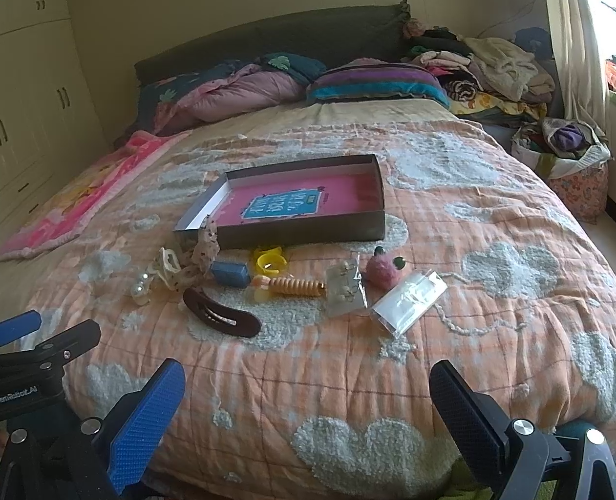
The spot at column 176, row 483 and the spot at column 275, row 99: which is further from the camera?

spot at column 275, row 99

What's the spatial distance between the spot at column 176, row 483 and the spot at column 67, row 270 (inches)?

19.1

For my depth test, please say which of the spot at column 341, row 312 and the spot at column 107, row 133 is the farther object.

spot at column 107, row 133

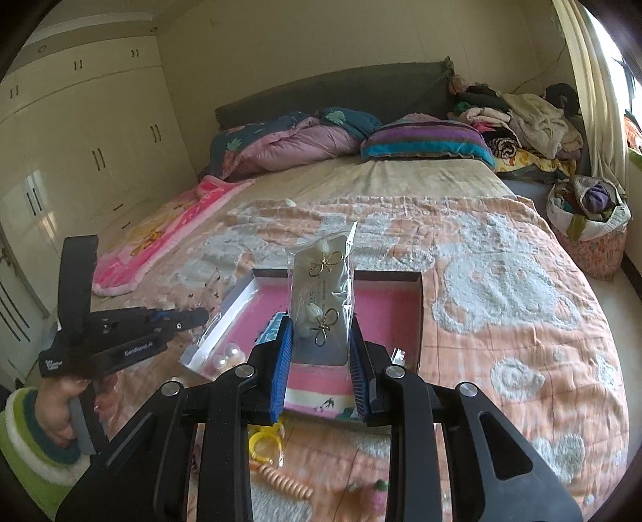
The spot at column 200, row 271 and the spot at column 226, row 197: which is further from the camera?

spot at column 226, row 197

What's the spatial distance between the spot at column 321, row 137 and the spot at column 450, row 161 (inches)?

26.1

For my depth test, please say which of the spot at column 450, row 161 and the spot at column 215, row 141 is the farther object.

spot at column 215, row 141

